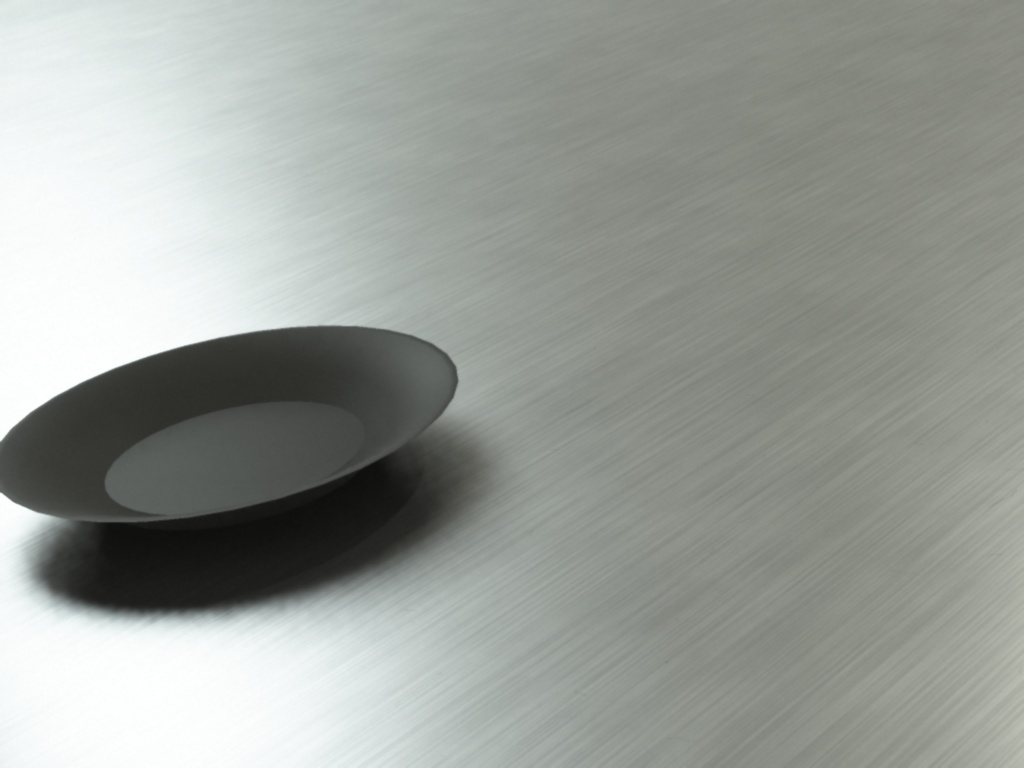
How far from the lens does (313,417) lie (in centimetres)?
68.3

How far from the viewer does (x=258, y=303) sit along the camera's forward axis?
0.82 meters

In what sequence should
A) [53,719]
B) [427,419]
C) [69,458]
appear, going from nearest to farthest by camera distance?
[53,719] → [427,419] → [69,458]

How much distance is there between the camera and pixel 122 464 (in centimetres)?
67.0

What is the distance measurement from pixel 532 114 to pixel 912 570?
0.58m

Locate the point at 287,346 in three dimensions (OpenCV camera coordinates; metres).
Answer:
(-0.085, -0.014, 0.721)

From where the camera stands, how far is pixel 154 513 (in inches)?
24.67

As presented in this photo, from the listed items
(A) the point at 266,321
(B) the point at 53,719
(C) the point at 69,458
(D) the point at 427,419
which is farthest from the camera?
(A) the point at 266,321

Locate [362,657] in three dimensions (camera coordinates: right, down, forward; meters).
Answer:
(-0.041, 0.075, 0.526)

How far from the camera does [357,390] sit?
2.265ft

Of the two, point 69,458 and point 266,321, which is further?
point 266,321

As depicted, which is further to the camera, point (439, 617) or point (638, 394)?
point (638, 394)

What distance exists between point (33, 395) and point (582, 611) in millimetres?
316

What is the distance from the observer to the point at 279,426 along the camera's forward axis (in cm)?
68.0

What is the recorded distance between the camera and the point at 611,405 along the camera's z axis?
0.66 m

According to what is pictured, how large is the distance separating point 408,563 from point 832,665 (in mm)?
145

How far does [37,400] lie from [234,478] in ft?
0.48

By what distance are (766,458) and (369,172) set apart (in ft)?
1.45

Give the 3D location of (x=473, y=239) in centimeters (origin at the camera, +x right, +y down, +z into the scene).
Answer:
(-1.7, -6.5, 86.4)

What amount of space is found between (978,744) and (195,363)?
1.211 feet

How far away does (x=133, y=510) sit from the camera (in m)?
0.63

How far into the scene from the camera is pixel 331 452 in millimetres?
652
